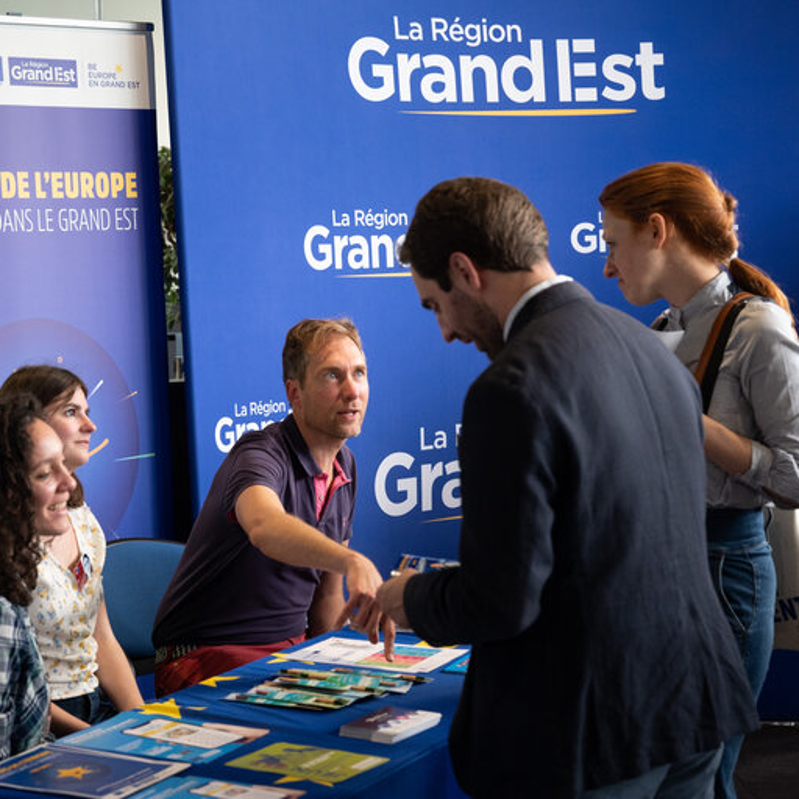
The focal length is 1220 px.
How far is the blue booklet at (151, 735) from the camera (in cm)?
201.8
